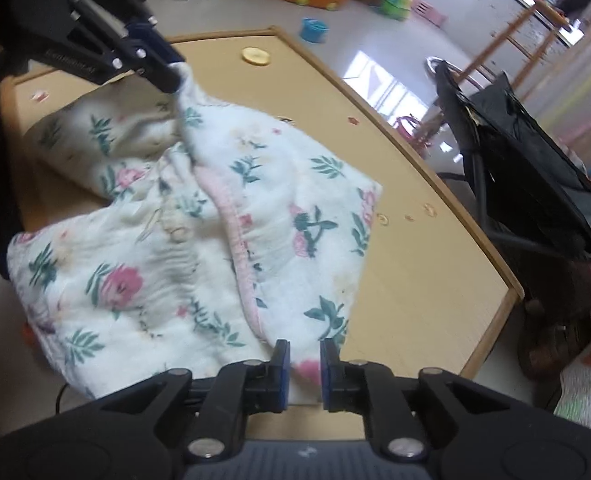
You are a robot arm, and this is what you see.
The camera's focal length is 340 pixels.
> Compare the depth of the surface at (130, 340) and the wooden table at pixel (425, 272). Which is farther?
the wooden table at pixel (425, 272)
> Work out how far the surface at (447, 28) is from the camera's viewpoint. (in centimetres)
~328.4 centimetres
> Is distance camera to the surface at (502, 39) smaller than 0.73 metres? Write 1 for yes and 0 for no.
0
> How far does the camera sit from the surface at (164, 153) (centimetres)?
~20.7 centimetres
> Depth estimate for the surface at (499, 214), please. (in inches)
~26.1 inches
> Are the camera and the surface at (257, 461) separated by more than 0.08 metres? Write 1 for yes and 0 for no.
0
